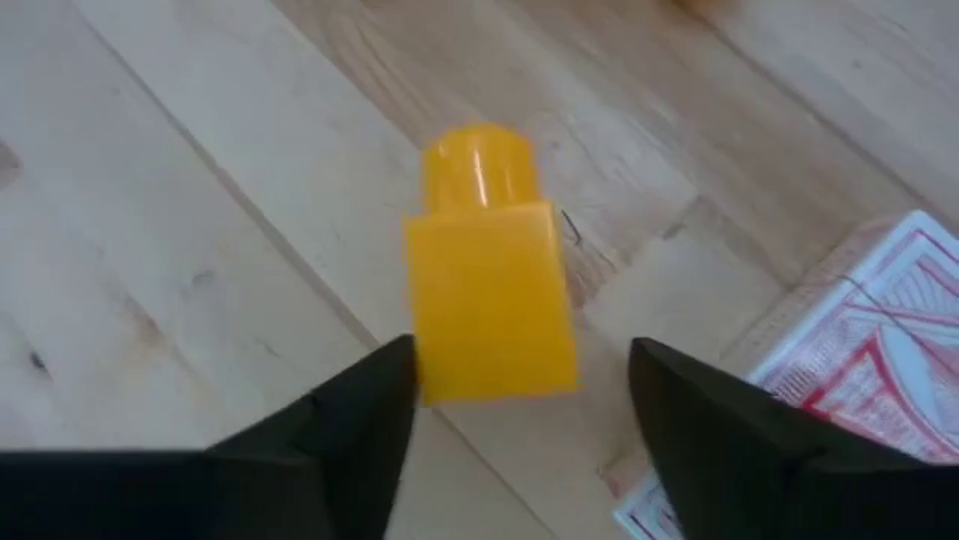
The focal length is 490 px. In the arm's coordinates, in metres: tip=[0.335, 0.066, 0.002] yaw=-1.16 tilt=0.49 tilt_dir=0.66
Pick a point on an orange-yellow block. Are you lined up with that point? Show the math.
Orange-yellow block: at (487, 284)
Spot straight below the gripper: (528, 355)
Offset right in the image ≈ -0.007 m
Offset up in the image ≈ 0.015 m
Image right, in the arm's axes = (cos(yaw), sin(yaw)) = (cos(-1.16), sin(-1.16)) = (0.399, -0.917)
Image up, in the arm's axes = (-sin(yaw), cos(yaw)) = (0.917, 0.399)
Move = offset right · image right + offset up · image up = -0.007 · (0.399, -0.917) + 0.015 · (0.917, 0.399) = (0.011, 0.012) m
Target = tip + move = (0.335, 0.066) + (0.011, 0.012) = (0.346, 0.078) m
Distance to move = √(0.011² + 0.012²) = 0.016 m
Lined up (within 0.02 m)? 0.016 < 0.02, so yes
